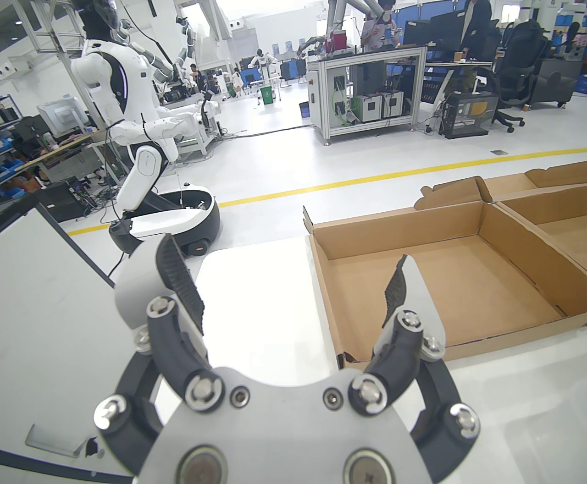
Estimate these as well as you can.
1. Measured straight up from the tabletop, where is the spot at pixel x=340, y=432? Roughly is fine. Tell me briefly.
The spot at pixel x=340, y=432 is 24 centimeters above the tabletop.
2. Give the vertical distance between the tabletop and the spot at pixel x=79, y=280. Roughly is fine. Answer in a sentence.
Measured up from the tabletop, the spot at pixel x=79, y=280 is at 3 centimeters.
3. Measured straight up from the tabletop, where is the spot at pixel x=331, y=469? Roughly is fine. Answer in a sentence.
Relative to the tabletop, the height of the spot at pixel x=331, y=469 is 24 centimeters.
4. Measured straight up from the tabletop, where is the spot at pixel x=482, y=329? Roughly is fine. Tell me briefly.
The spot at pixel x=482, y=329 is 2 centimeters above the tabletop.
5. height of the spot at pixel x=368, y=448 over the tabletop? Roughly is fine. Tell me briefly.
The spot at pixel x=368, y=448 is 24 centimeters above the tabletop.
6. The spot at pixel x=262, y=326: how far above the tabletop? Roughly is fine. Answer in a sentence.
Measured up from the tabletop, the spot at pixel x=262, y=326 is at 0 centimeters.
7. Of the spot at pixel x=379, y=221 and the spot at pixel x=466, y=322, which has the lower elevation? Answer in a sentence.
Of the spot at pixel x=379, y=221 and the spot at pixel x=466, y=322, the spot at pixel x=466, y=322 is lower.
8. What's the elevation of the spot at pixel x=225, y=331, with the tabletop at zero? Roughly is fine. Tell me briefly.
The spot at pixel x=225, y=331 is 0 centimeters above the tabletop.
